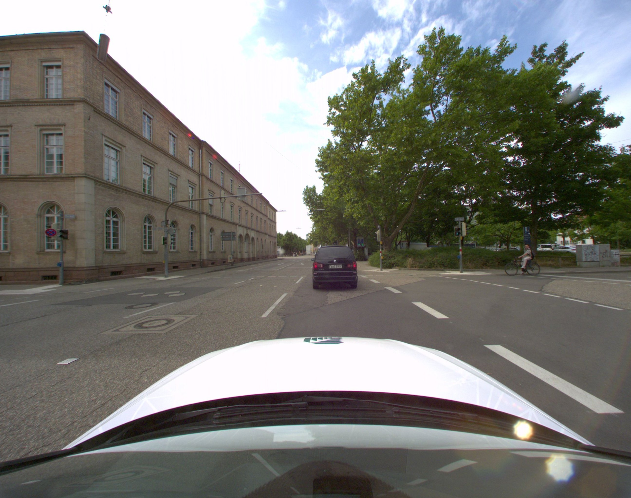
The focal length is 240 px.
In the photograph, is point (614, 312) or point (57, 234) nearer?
point (614, 312)

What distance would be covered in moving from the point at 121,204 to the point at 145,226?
2712 mm

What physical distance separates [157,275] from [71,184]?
7.77 meters

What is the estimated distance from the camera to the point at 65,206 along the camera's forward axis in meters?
13.1

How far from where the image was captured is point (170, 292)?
30.7ft

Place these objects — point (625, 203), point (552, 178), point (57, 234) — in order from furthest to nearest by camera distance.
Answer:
point (625, 203) > point (552, 178) > point (57, 234)

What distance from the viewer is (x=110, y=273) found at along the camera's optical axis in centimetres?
1453

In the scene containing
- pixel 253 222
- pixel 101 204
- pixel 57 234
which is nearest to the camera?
pixel 57 234

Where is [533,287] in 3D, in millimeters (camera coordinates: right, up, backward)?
(7741, -1410, -8554)

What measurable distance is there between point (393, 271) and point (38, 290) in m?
19.9

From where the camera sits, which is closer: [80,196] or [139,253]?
[80,196]

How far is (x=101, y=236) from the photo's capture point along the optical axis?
14120mm

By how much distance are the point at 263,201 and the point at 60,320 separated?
4831cm

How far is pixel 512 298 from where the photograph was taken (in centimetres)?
683

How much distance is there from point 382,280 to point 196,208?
70.9ft

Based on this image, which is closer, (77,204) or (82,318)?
(82,318)

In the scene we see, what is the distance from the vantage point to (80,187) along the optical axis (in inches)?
516

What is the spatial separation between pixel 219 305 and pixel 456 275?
42.0 feet

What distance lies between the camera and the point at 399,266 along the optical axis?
18.7 m

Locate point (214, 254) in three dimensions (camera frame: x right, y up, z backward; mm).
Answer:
(-12571, -829, -28099)

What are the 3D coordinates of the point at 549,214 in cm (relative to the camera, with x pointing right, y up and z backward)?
(2022, 292, -2081)

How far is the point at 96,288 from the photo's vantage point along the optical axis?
11901mm

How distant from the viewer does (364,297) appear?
7.42m
